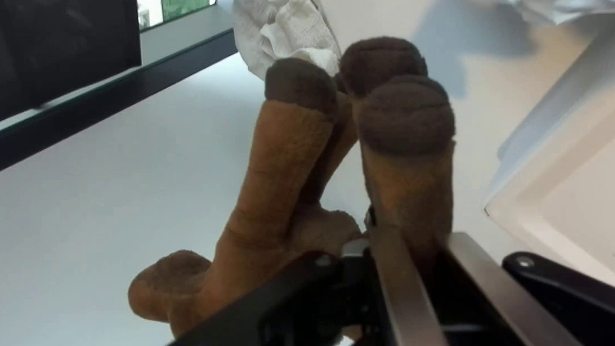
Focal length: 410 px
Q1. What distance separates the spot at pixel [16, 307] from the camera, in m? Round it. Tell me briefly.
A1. I'd estimate 0.98 m.

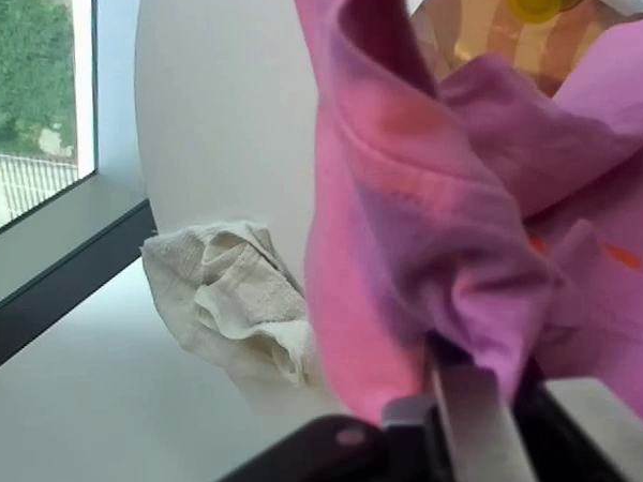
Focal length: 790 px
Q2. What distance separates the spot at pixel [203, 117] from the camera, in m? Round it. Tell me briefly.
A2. I'd estimate 0.81 m.

